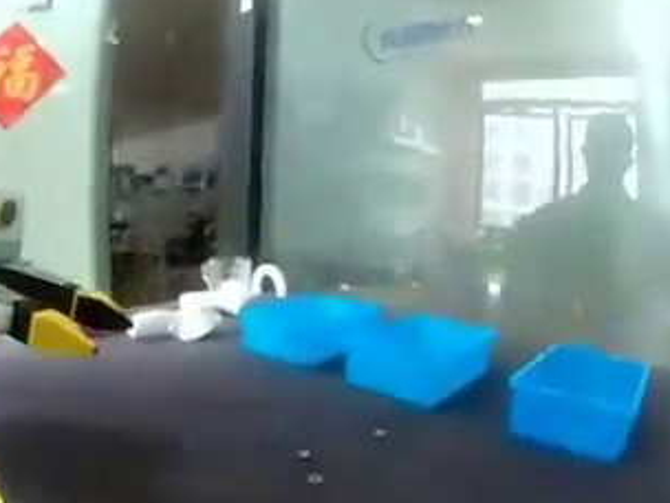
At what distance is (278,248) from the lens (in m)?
1.069

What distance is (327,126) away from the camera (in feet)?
3.132

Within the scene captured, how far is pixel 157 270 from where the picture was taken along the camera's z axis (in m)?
1.781

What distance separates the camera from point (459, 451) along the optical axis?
34.5 centimetres

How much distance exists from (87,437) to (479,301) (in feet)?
2.091

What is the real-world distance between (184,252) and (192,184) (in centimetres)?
27.0

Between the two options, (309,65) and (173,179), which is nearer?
(309,65)

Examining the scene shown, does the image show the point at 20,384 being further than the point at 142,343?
No

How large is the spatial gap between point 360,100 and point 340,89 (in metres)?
0.057

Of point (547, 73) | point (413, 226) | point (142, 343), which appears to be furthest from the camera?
point (413, 226)

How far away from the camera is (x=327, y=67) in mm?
943

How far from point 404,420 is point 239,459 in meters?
0.159

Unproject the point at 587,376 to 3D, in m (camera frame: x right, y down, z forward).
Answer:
(0.282, 0.127, 0.450)

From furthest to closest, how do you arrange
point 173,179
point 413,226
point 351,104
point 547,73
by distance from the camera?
point 173,179
point 351,104
point 413,226
point 547,73

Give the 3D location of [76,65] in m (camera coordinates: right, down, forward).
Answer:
(-0.984, -0.772, 1.539)

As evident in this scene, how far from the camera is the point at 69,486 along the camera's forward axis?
0.246 m

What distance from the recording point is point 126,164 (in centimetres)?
165.3

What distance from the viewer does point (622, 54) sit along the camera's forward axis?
57.4 centimetres

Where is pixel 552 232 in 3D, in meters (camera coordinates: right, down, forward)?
(0.341, -0.037, 0.680)

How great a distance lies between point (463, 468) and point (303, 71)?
2.924ft

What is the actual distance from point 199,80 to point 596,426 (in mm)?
1369

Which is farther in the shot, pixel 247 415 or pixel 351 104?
pixel 351 104

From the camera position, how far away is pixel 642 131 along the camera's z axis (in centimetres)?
57.2
